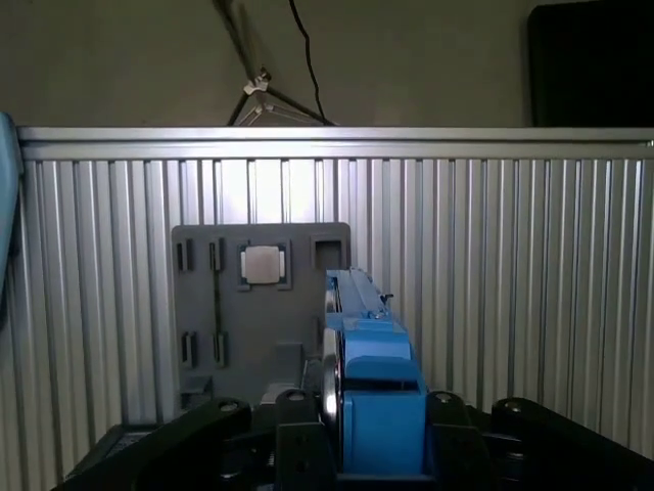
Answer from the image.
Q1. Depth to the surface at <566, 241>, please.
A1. 500 mm

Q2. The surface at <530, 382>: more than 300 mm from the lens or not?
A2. Yep

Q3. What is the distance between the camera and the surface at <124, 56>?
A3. 1176 mm

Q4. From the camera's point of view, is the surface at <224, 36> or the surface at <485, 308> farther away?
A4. The surface at <224, 36>

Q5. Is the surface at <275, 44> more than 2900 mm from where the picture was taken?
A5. Nope

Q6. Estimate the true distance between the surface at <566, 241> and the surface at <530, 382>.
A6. 182 mm

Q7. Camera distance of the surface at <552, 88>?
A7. 1181 mm

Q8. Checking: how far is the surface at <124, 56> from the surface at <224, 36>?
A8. 299 mm

